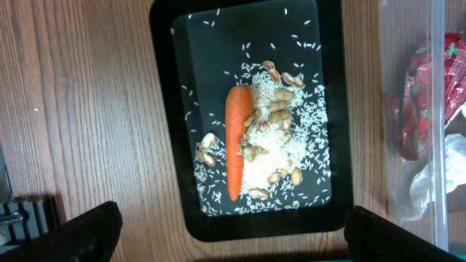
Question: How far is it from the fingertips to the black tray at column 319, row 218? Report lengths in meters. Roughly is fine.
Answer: 0.23 meters.

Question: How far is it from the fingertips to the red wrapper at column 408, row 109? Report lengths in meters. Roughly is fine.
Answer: 0.24 meters.

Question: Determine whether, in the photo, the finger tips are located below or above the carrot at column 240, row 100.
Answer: Below.

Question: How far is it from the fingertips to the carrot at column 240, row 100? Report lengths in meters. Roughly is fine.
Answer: 0.17 meters.

